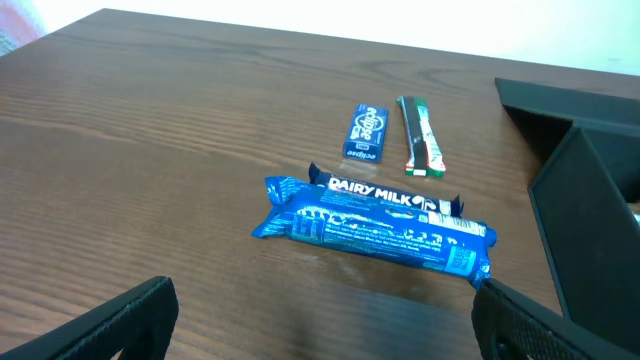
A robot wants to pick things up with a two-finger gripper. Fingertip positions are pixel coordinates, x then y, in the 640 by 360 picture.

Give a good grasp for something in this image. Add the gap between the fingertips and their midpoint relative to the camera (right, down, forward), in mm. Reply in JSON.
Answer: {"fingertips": [[391, 133], [437, 138]], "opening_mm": 53, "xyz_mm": [105, -51, 372]}

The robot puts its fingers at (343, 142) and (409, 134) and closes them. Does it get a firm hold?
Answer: No

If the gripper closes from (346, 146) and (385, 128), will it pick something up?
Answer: No

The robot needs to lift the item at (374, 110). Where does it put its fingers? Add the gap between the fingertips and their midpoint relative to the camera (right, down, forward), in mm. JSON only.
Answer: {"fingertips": [[341, 132], [392, 141]], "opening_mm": 59, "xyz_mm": [49, -50, 367]}

